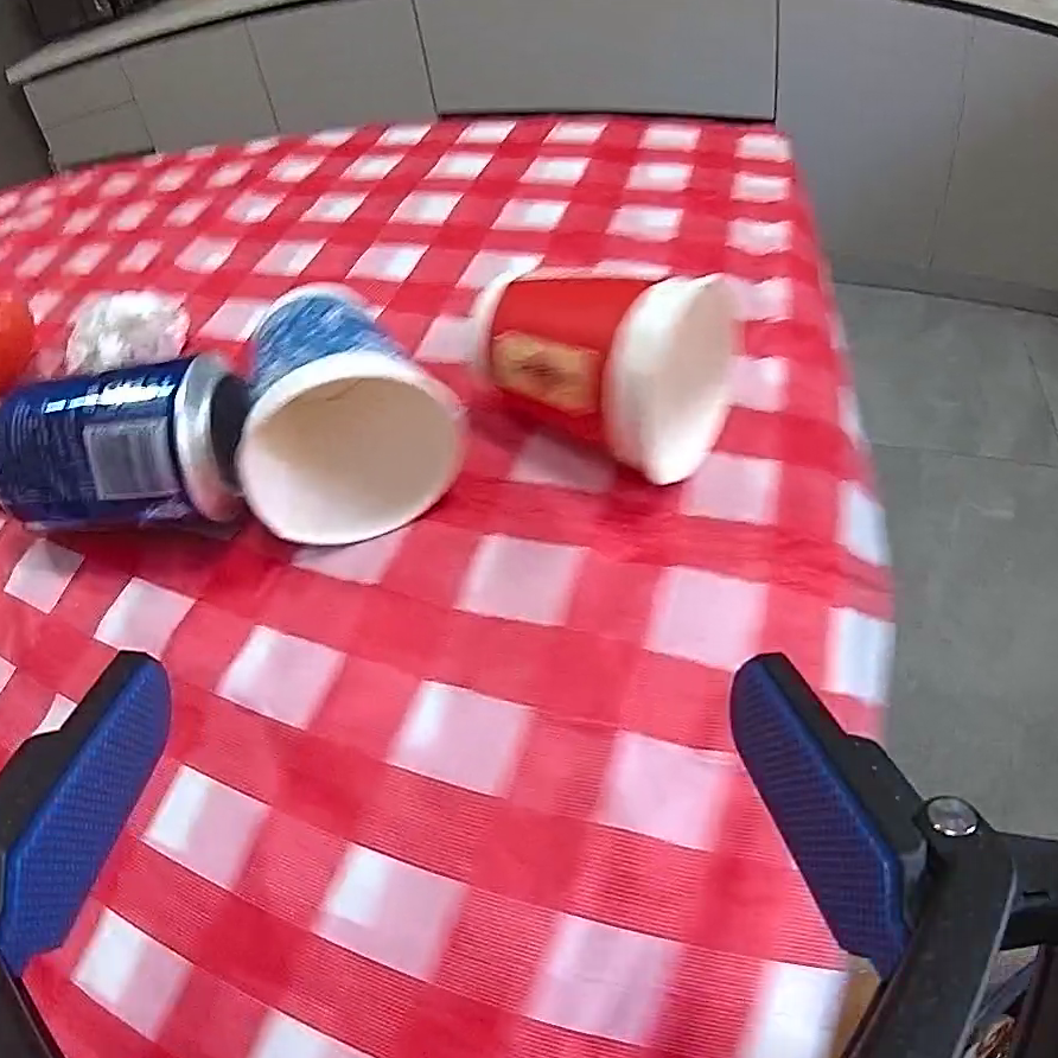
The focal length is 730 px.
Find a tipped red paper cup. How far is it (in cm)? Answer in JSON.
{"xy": [607, 375], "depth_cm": 22.0}
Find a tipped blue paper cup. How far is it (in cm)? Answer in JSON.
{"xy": [346, 434], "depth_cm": 23.0}
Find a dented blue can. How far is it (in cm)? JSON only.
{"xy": [109, 446], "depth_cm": 23.5}
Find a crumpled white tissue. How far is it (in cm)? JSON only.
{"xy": [127, 333], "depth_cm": 31.2}
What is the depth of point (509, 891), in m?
0.167
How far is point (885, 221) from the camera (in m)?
1.413
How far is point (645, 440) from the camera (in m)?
0.225
